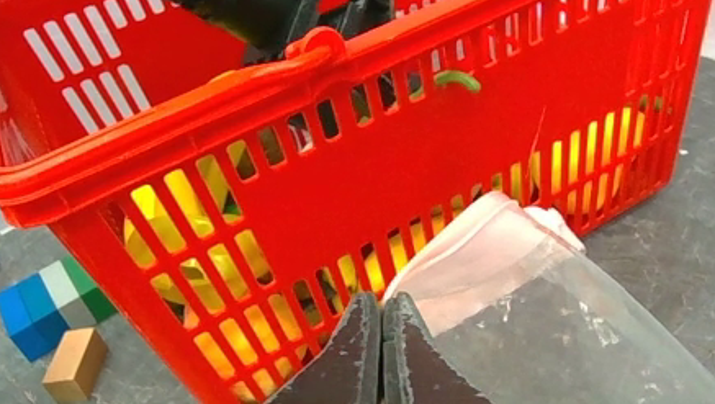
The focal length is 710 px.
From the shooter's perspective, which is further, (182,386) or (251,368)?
(182,386)

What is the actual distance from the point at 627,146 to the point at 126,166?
335 millimetres

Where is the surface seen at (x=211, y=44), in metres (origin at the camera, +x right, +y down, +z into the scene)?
(-0.119, -0.129, 0.592)

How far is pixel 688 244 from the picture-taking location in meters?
0.494

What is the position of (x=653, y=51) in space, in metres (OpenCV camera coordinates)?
(0.185, -0.094, 0.435)

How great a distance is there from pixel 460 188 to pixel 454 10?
0.116m

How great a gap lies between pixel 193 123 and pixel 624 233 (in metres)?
0.351

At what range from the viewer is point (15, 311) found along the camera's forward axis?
1.844ft

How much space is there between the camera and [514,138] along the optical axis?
0.411m

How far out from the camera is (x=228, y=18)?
41.7cm

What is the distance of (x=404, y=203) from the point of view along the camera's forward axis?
1.292ft

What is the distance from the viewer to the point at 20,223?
286 millimetres

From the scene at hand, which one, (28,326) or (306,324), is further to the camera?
(28,326)

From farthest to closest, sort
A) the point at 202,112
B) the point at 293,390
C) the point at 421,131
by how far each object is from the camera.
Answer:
1. the point at 421,131
2. the point at 202,112
3. the point at 293,390

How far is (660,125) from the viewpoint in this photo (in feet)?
1.585

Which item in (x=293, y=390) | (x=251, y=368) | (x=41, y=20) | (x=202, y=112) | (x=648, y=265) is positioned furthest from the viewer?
(x=41, y=20)

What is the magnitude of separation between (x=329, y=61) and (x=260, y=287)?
5.20 inches

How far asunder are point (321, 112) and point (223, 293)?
10.4 cm

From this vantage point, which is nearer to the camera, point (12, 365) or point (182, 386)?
point (182, 386)

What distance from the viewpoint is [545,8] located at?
36.5 centimetres

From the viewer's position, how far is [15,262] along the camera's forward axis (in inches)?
26.64

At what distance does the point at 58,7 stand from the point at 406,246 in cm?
31.9

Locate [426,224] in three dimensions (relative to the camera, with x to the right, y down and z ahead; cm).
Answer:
(4.1, 1.4, 41.4)
